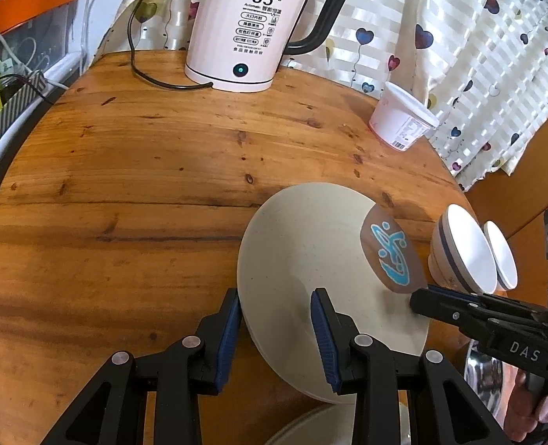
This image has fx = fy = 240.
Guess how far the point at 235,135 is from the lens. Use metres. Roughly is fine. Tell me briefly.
The point at 235,135 sits 0.25 m from the camera.
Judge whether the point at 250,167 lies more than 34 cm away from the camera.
no
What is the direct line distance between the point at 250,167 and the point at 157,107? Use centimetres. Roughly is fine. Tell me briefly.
The distance of the point at 250,167 from the point at 157,107 is about 14 cm.
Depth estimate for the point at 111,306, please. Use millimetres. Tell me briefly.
Looking through the camera, the point at 111,306 is about 123 mm away.
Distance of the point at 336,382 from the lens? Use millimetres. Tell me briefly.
Along the camera's viewing axis, the point at 336,382 is 63 mm out.
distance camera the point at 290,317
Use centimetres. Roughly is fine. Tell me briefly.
The distance between the lens and the point at 290,317 is 12 cm.
